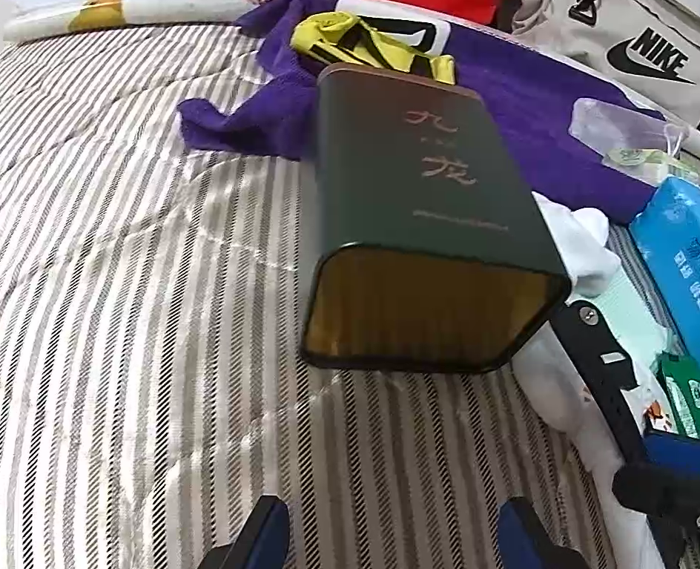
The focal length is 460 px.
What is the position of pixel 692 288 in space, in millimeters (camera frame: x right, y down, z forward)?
(199, -9, 214)

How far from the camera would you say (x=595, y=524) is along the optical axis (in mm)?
141

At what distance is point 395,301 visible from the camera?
13.4cm

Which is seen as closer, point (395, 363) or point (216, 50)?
point (395, 363)

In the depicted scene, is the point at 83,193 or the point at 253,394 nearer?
the point at 253,394

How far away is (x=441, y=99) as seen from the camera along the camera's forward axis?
0.598 feet

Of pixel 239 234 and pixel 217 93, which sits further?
pixel 217 93

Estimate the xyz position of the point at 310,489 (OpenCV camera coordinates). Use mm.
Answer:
(-13, 64, 133)

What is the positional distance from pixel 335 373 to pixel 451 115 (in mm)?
112

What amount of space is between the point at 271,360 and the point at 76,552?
0.10m

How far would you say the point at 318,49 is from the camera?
0.762ft

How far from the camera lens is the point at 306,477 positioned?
135 mm

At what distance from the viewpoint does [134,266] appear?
0.17 metres

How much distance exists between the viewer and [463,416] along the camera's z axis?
0.16 meters

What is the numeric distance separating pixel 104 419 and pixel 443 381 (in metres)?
0.12

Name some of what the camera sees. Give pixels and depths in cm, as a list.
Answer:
- dark green open tin (431, 222): 12.5 cm
- Nike bag (623, 38): 40.3 cm
- striped bed (67, 319): 15.3 cm
- strap (606, 380): 17.3 cm

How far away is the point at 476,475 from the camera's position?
14.6 cm

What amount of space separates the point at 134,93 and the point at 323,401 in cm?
24.3
